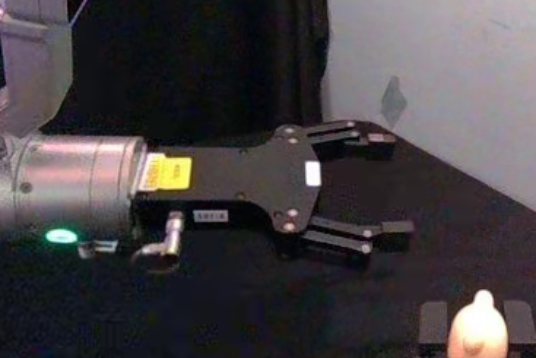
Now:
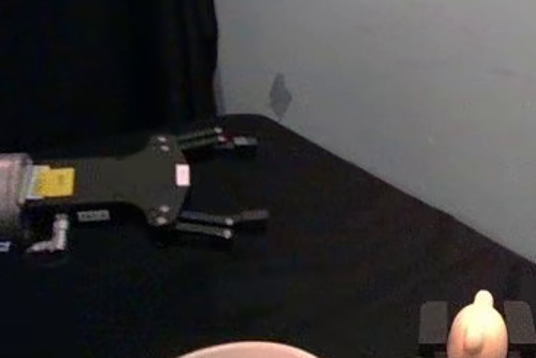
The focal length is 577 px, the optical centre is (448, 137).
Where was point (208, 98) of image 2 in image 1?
[315, 104]
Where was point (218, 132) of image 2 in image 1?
[350, 126]
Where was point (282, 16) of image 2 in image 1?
[402, 15]
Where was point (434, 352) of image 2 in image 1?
on the gripper
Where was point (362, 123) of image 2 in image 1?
[490, 132]
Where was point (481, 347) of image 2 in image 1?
moved
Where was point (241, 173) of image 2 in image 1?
[356, 182]
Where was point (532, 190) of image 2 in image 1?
out of view
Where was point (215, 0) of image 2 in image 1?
[328, 1]
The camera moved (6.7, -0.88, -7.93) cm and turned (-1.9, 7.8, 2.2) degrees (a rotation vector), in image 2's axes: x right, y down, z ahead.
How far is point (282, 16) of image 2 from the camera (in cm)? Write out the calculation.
Same point in image 1: (402, 15)
Lens distortion: small
With the camera's turn undone = (402, 15) rotated by (1.9, -7.8, -2.2) degrees = (316, -5)
Disparity in x = 316 − 282 = 34 px
Pixels from centre = 316 − 448 = -132 px
Depth = (focal length × move right − pixels from centre × move ahead) ÷ disparity = (577 × 6.7 − (-132) × (-7.93)) ÷ 34 = (3865.9 − 1046.76) ÷ 34 = 2819.14 ÷ 34 = 82.9 cm
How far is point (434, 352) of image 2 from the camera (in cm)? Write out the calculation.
Same point in image 1: it moves with the camera, so can't triangulate
Depth ≈ 14.4 cm
